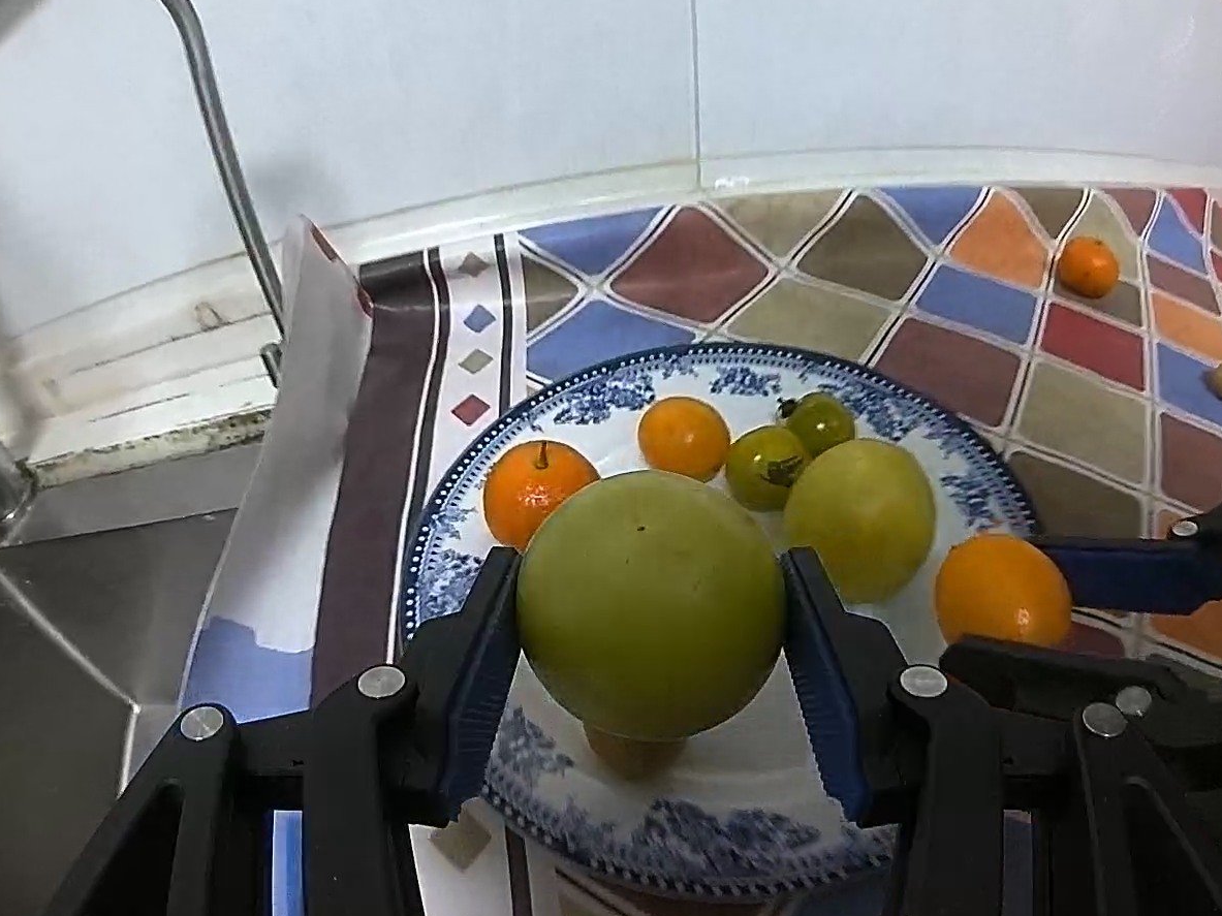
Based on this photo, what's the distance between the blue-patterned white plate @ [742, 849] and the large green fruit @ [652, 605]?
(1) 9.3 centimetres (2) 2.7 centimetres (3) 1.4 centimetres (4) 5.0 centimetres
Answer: (1)
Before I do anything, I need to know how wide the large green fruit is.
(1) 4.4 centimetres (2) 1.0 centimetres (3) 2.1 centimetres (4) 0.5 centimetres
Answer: (1)
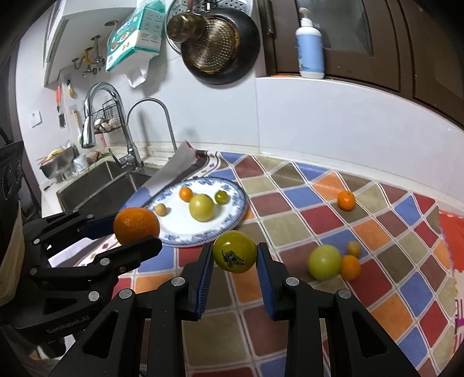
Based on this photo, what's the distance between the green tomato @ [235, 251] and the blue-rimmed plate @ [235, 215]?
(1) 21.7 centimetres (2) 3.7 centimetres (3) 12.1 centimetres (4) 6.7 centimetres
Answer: (1)
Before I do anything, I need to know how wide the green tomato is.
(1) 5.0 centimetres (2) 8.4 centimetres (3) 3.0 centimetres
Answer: (3)
